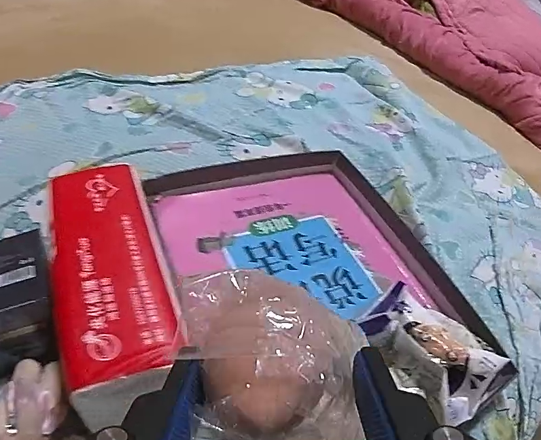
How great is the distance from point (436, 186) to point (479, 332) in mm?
215

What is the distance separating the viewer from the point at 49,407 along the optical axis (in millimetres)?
213

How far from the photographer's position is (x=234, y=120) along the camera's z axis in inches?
20.86

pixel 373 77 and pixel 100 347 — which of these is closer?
pixel 100 347

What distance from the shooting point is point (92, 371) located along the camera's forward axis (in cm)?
19.0

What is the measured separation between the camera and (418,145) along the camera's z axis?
1.788ft

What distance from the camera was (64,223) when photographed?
0.847ft

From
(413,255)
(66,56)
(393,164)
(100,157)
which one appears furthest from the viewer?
(66,56)

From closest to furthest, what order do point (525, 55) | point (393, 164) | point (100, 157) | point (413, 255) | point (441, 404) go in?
point (441, 404)
point (413, 255)
point (100, 157)
point (393, 164)
point (525, 55)

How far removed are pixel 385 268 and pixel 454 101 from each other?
491 mm

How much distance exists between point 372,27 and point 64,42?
658mm

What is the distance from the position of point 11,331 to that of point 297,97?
49.2 cm

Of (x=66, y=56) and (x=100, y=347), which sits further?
(x=66, y=56)

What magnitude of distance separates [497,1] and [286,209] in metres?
0.975

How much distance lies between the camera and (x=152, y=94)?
549 mm

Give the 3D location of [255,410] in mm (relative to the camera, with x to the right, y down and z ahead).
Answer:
(-4, 46, 94)

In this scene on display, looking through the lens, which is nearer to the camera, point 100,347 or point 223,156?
point 100,347

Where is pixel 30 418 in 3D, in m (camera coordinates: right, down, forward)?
(-0.149, 0.118, 0.204)

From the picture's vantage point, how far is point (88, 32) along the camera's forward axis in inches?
26.45

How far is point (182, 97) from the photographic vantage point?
55.4cm

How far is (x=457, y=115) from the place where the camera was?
67.7cm

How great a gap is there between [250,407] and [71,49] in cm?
70.8

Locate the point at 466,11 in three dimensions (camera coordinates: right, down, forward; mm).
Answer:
(484, -534, 873)
